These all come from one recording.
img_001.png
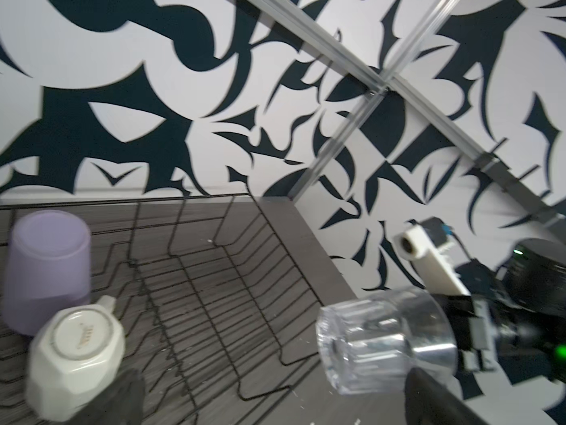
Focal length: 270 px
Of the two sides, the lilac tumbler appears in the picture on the left.
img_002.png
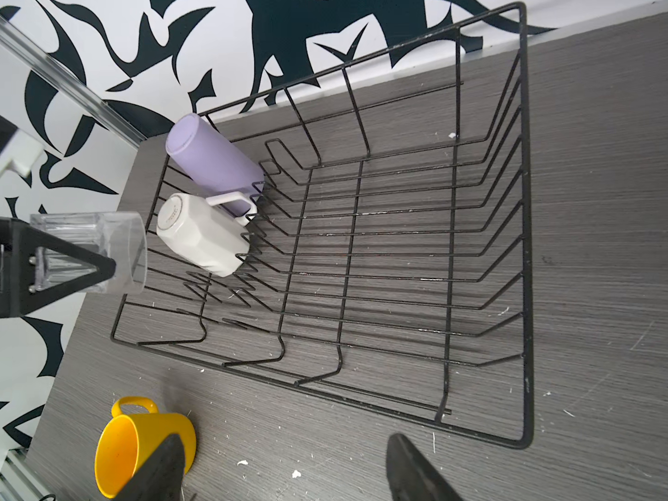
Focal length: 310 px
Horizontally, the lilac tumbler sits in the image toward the left.
